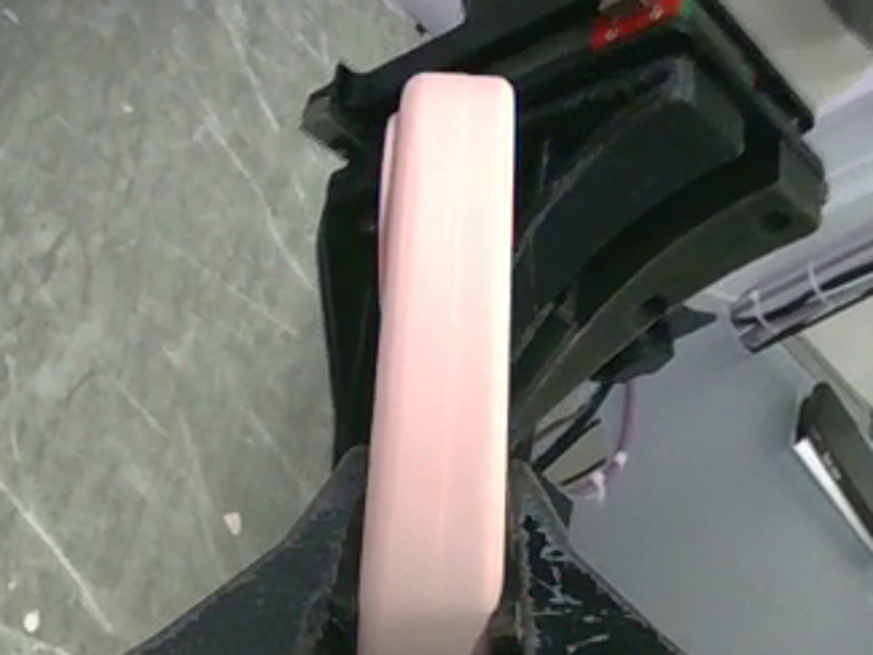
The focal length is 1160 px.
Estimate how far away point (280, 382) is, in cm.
57.8
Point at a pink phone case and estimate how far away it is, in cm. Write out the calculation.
Pixel: (431, 567)
Edge pixels: (369, 458), (506, 466)
Span in the image = √((506 - 369)² + (466 - 458)²) = 137 px
Actual span ≈ 1.2 cm
Depth = focal length · actual span / span in the image = 1160 · 1.2 / 137 = 10.2 cm
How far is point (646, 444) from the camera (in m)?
0.804
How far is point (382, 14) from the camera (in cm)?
79.7
